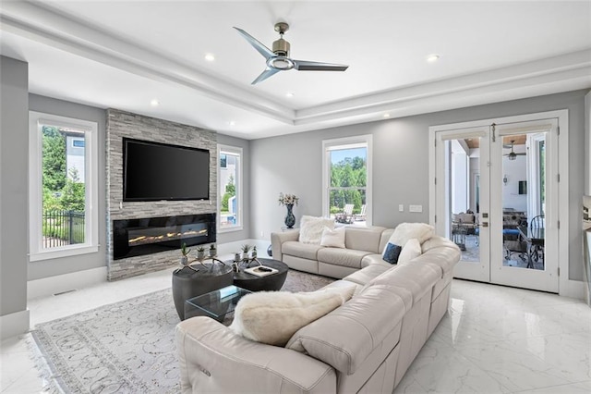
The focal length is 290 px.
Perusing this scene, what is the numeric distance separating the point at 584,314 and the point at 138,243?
20.3ft

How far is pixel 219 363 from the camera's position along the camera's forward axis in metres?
1.25

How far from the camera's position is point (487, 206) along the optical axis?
4344mm

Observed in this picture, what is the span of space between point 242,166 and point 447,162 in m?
4.45

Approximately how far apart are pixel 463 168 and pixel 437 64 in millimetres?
1846

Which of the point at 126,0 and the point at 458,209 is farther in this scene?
the point at 458,209

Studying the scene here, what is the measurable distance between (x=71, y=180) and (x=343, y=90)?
14.3ft

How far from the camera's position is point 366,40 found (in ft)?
9.74

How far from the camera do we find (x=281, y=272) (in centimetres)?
350

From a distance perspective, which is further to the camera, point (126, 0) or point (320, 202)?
point (320, 202)

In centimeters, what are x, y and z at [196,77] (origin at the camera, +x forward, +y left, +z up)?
(376, 131, 158)

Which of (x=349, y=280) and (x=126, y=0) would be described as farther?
(x=349, y=280)

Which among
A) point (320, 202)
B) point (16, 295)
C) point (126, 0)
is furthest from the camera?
point (320, 202)

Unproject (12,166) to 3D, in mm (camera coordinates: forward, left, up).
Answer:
(2791, 2769, 303)

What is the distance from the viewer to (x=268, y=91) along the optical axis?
178 inches

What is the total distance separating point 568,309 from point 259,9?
4724 millimetres

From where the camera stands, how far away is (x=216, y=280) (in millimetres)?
3039

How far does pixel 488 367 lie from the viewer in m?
2.29

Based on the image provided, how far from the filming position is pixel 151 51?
3238 millimetres

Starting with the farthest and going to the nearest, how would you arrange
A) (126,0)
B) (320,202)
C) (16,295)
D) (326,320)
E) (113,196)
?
(320,202) > (113,196) > (16,295) > (126,0) > (326,320)

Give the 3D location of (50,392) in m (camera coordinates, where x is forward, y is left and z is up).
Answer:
(2.02, 1.73, -1.38)

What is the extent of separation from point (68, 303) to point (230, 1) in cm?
397

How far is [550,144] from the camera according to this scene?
12.8 feet
